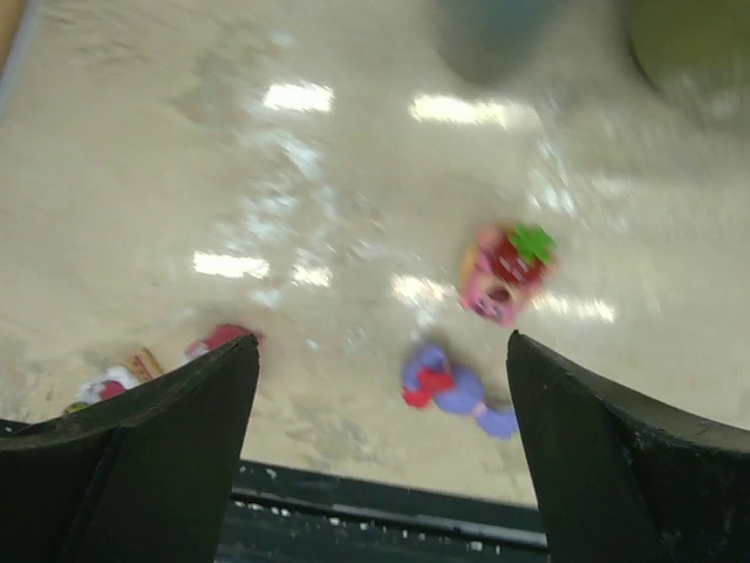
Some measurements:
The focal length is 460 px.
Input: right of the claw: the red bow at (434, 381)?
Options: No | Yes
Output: Yes
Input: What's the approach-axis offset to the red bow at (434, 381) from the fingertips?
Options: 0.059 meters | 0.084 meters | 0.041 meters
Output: 0.059 meters
